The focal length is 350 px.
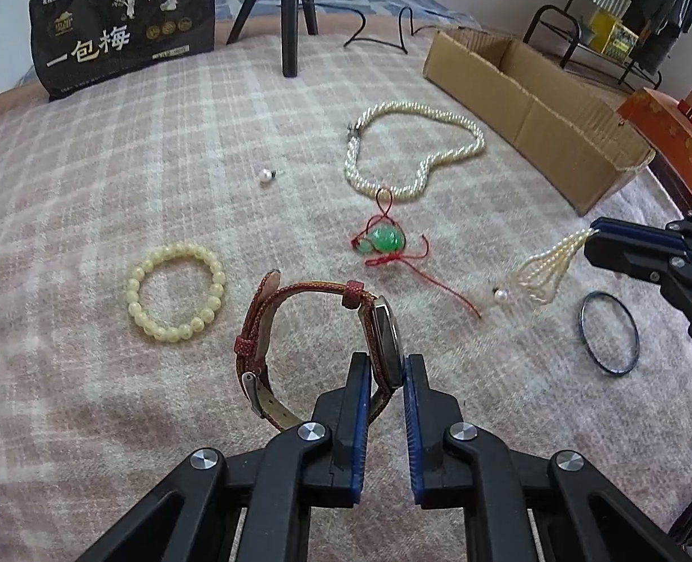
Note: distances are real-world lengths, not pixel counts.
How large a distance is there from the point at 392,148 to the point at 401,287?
13.0 cm

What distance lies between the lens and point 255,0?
310 mm

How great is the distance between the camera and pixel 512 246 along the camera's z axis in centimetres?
22.9

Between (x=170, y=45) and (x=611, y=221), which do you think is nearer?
(x=611, y=221)

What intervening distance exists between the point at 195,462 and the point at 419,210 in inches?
8.15

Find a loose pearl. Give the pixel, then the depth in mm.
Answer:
(267, 176), 227 mm

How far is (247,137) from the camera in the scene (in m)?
0.250

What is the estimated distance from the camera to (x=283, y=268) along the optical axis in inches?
7.71

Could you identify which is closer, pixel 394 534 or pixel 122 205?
pixel 394 534

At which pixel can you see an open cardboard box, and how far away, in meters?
(530, 111), 0.256 meters

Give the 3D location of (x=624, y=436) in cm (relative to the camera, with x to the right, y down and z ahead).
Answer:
(18.5, 10.9, 16.2)

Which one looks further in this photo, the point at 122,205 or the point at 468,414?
the point at 122,205

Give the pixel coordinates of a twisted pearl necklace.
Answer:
(412,145)

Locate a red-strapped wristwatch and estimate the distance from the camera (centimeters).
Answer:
(304, 348), 17.4 centimeters

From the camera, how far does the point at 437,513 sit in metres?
0.138

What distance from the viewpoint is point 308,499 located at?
68 millimetres

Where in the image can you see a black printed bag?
(123, 20)

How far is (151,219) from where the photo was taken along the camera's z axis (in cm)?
20.0

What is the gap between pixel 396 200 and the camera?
0.768ft

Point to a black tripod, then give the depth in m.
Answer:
(287, 4), 0.277 m

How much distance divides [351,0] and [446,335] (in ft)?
2.440

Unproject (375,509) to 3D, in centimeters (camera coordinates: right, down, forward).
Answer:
(1.1, 10.7, 13.8)

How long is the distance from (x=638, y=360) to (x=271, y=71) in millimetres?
436
